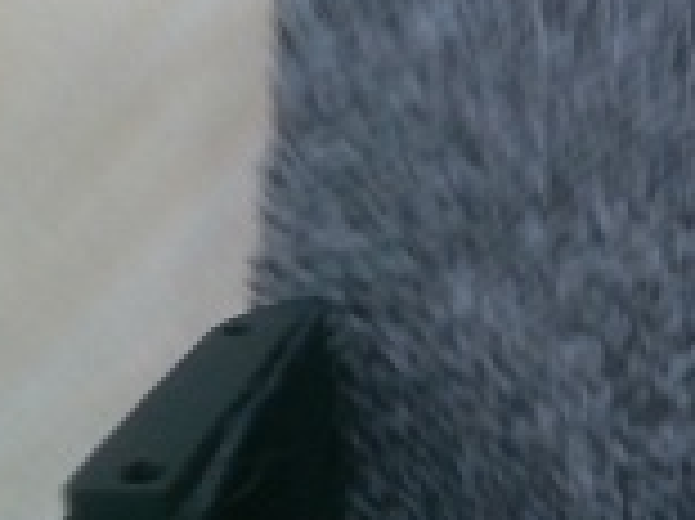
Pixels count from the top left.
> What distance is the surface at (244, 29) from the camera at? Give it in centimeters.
14.9
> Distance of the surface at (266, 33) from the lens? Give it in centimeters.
14.8
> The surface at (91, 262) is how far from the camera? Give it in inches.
5.5
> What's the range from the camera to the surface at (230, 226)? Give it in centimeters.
13.8
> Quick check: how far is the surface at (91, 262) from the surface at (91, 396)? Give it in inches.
0.7
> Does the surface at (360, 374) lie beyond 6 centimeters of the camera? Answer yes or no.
Yes
